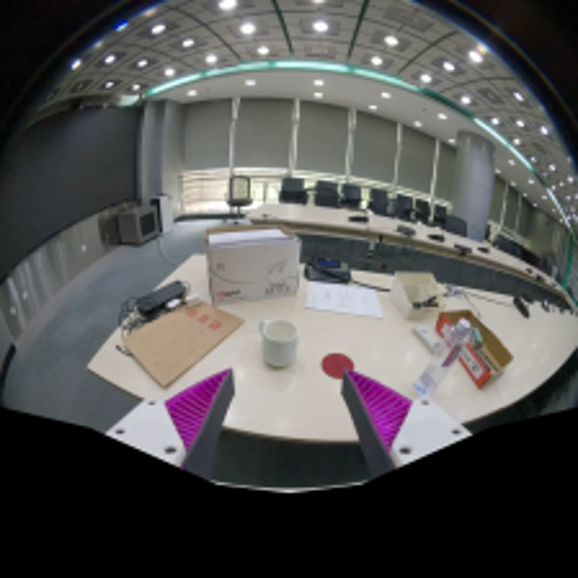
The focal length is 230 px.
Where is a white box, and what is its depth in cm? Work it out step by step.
Position in the image: (254, 264)
Opposite edges: (207, 265), (298, 265)
Span in the image = 298 - 207 = 91 px
Actual span ≈ 31.1 cm
Distance = focal length · actual span / span in the image = 230 · 31.1 / 91 = 78.6 cm
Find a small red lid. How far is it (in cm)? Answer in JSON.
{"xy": [336, 365], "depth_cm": 57.4}
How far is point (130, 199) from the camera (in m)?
3.209
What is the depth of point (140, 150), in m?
2.919
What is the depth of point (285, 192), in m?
4.558
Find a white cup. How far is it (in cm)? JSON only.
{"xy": [279, 341], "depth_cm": 50.6}
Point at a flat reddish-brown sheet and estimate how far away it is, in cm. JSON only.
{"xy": [181, 339], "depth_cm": 60.1}
